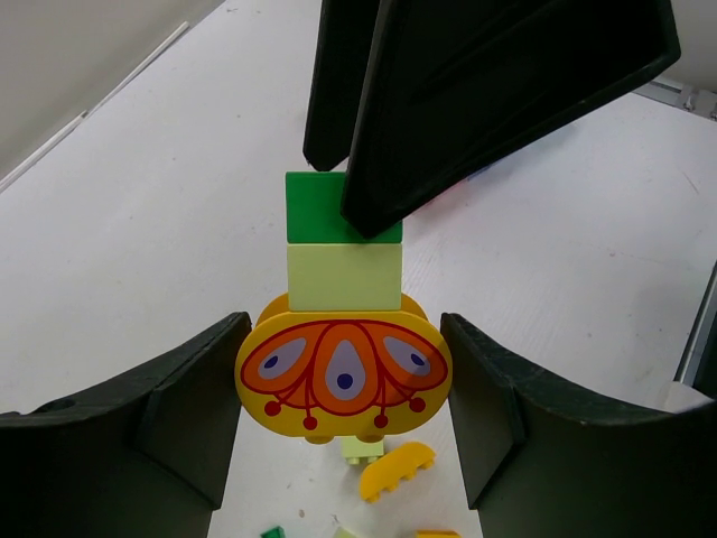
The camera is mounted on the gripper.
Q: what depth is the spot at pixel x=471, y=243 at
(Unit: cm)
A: 43.5 centimetres
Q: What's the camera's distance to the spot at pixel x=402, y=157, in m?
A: 0.103 metres
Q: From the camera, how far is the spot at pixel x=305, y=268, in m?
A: 0.118 metres
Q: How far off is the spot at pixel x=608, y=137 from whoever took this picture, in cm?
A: 48.4 centimetres
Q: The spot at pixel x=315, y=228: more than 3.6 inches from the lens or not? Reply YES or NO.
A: YES
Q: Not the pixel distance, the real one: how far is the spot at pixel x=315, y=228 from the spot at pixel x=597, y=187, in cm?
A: 43.4 centimetres
